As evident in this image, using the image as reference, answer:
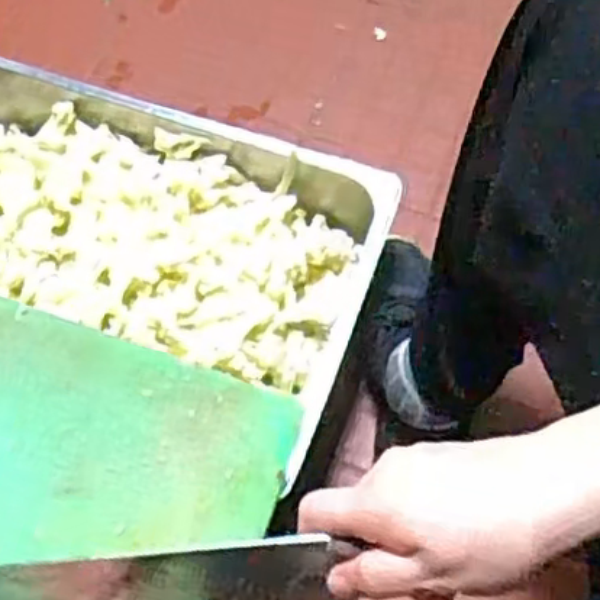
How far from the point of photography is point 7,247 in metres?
0.859

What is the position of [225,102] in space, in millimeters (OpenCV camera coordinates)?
(-97, -258, 1098)

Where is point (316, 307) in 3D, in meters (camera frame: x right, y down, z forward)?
(0.016, 0.005, 0.880)

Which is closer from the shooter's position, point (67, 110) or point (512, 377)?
point (512, 377)

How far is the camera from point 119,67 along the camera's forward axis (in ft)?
3.819

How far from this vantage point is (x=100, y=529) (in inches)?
22.63

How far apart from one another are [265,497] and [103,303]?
0.318 meters

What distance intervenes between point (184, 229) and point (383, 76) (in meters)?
0.400

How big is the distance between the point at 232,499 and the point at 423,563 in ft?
0.606

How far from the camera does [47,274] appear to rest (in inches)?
33.84

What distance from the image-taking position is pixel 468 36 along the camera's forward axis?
45.75 inches

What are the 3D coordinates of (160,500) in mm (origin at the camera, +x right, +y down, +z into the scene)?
(-90, 125, 580)

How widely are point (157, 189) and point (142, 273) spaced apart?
4.52 inches

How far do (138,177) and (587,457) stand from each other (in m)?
0.624

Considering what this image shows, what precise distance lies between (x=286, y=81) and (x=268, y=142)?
24.2 cm

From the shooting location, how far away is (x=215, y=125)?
2.913 ft

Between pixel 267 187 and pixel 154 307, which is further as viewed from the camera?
pixel 267 187

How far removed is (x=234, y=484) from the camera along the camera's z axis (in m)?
0.578

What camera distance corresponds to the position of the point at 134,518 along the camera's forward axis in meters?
0.577

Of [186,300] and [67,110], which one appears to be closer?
[186,300]

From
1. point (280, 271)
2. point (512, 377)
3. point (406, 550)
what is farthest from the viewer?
point (280, 271)

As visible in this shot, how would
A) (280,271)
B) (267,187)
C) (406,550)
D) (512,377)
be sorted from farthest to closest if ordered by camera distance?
(267,187) > (280,271) > (512,377) > (406,550)

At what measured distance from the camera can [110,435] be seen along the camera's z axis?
0.599m
